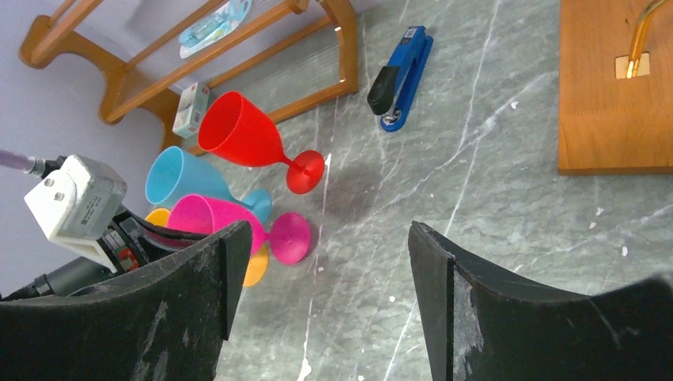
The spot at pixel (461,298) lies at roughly 8.5 centimetres from the camera.
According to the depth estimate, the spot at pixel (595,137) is 32.4 centimetres from the camera.
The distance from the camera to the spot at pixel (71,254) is 66.7 centimetres.
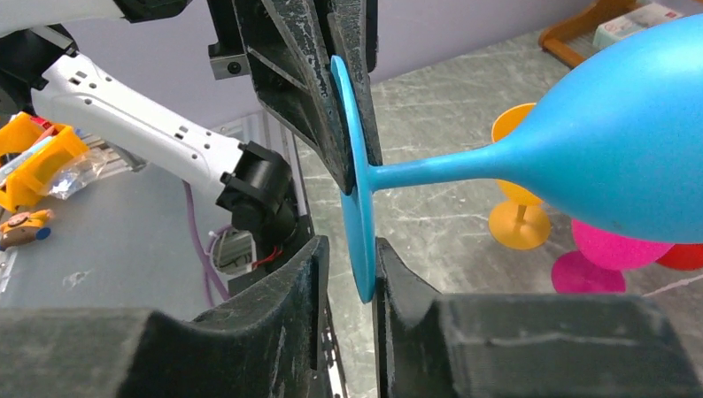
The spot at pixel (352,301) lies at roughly 47.6 centimetres from the camera.
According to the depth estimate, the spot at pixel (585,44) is 64.4 centimetres from the camera.
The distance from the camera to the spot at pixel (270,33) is 15.9 centimetres.
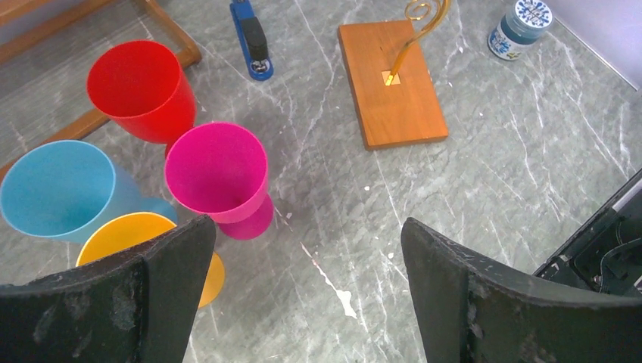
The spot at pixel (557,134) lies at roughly 50.3 centimetres from the camera.
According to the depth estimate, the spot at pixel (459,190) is 46.0 centimetres from the camera.
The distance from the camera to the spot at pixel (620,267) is 42.7 centimetres.
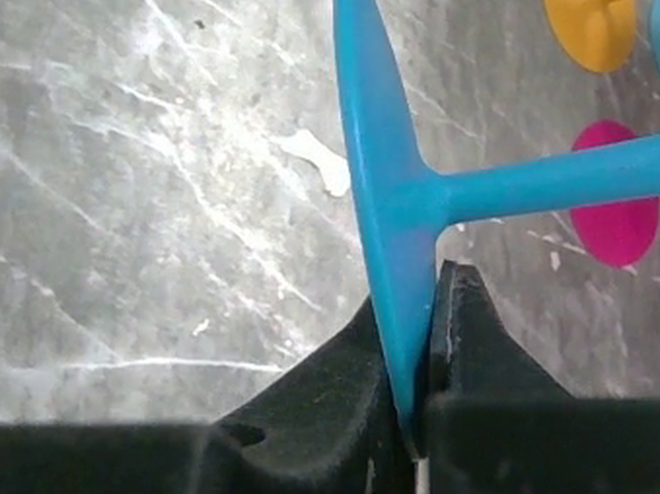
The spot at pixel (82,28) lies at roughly 27.5 centimetres from the camera.
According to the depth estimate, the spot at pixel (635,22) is 43.7 centimetres from the camera.
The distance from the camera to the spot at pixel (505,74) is 37.6 centimetres.
